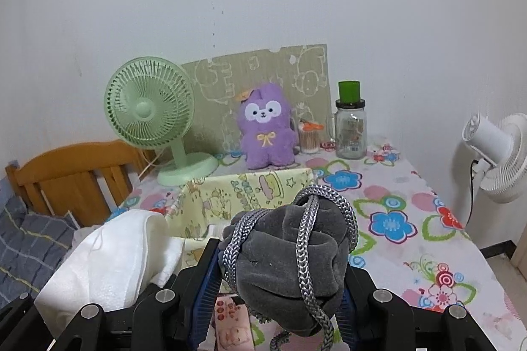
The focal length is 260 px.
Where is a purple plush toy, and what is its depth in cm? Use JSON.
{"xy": [269, 139], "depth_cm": 61.2}
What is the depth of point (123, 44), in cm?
61.4
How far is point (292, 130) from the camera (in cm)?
63.7
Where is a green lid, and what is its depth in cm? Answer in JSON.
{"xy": [349, 89], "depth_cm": 55.0}
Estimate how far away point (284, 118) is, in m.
0.629
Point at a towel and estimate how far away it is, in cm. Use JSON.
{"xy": [130, 251], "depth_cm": 10.3}
